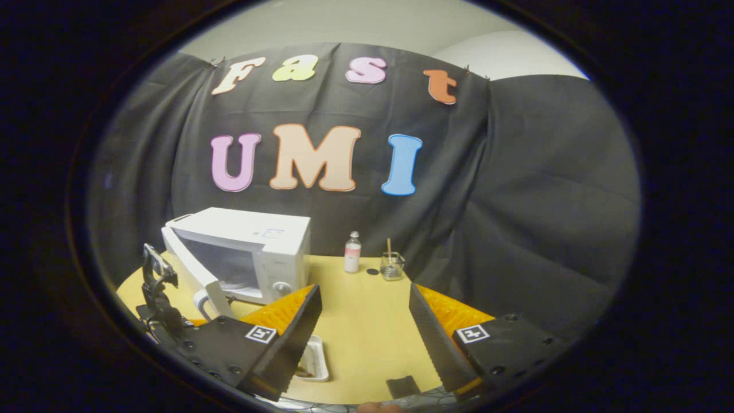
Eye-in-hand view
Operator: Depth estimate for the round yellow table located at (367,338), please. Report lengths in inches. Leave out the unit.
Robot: 14.8
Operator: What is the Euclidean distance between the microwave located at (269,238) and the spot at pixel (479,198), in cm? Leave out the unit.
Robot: 87.7
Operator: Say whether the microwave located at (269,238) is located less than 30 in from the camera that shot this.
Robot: Yes
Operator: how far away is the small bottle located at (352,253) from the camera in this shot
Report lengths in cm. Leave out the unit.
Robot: 70.4
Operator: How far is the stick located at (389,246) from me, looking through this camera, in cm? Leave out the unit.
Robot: 76.6
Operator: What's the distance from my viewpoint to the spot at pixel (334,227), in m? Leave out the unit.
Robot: 0.810
